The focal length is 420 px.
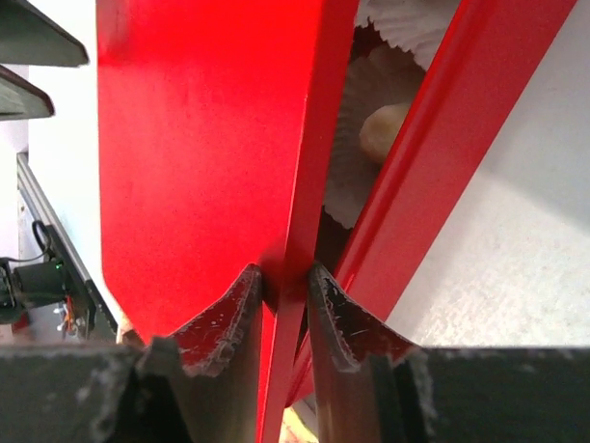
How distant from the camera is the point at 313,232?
0.134 m

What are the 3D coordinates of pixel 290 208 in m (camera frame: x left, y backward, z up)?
(0.001, -0.127, 0.004)

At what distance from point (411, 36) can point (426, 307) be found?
0.118 metres

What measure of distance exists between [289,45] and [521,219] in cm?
10.9

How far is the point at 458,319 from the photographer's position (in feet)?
0.601

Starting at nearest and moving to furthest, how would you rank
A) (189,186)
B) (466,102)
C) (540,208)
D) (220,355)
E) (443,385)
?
(443,385) → (220,355) → (466,102) → (540,208) → (189,186)

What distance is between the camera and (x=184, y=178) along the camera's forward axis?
178mm

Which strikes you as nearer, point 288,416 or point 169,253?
point 169,253

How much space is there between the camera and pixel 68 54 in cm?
24.2

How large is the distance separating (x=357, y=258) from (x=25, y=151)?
0.823m

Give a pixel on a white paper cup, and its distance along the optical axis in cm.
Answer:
(415, 18), 16.4 cm

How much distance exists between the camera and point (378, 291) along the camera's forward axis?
6.94 inches

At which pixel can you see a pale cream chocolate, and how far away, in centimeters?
(383,129), 17.9 centimeters

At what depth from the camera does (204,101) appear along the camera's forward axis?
15.7 centimetres

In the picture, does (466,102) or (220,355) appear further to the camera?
(466,102)

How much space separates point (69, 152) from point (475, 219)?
0.527 metres

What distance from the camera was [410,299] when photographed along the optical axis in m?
0.199

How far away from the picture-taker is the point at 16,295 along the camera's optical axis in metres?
0.536

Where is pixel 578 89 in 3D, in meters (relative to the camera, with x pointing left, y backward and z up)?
(-0.096, -0.141, 0.045)
